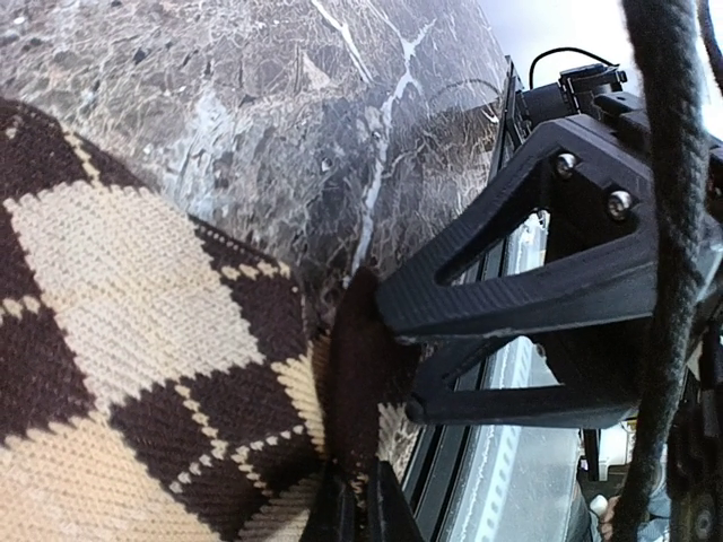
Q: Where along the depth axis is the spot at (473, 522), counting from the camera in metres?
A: 0.169m.
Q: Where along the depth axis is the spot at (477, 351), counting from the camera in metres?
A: 0.123m.
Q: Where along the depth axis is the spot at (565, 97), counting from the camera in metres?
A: 0.385m.
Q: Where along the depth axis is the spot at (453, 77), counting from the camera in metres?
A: 0.254m.
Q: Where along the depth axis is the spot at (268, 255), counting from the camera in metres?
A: 0.098m.
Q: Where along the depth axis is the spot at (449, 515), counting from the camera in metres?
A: 0.154m.
